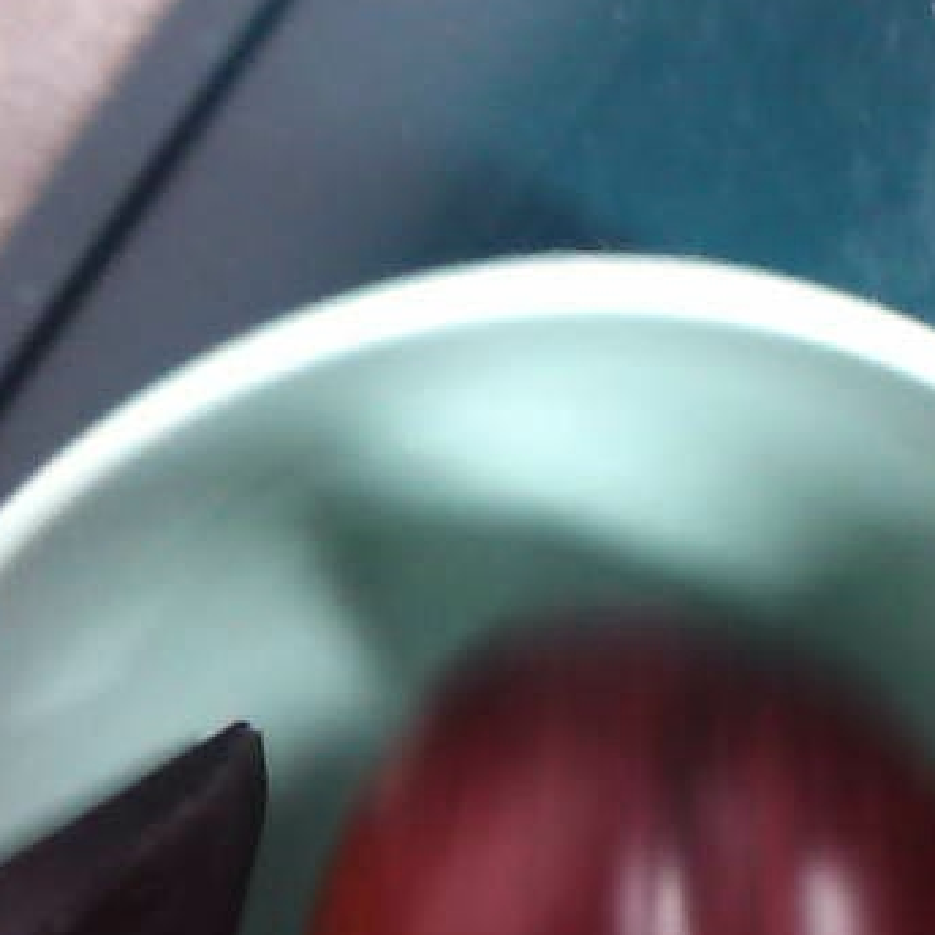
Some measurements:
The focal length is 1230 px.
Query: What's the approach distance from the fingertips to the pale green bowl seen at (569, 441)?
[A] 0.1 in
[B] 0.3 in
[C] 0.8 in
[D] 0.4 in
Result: C
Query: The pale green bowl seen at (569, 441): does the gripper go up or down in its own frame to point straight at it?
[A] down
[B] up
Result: B
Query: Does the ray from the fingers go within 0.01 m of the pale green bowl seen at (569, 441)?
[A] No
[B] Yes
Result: A
